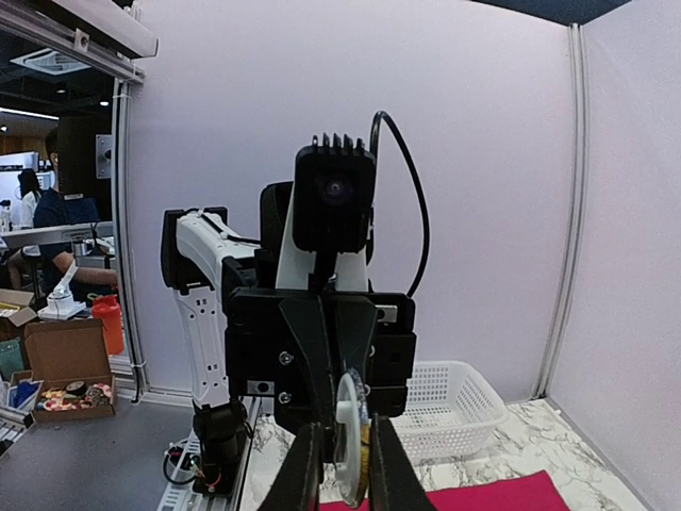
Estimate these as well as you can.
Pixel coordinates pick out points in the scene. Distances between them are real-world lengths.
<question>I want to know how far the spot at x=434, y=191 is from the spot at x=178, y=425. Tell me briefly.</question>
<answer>Close to 727 millimetres.</answer>
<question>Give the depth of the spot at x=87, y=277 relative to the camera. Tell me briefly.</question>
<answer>Around 1110 millimetres.</answer>
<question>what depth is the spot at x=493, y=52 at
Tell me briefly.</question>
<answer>Maybe 669 millimetres.</answer>
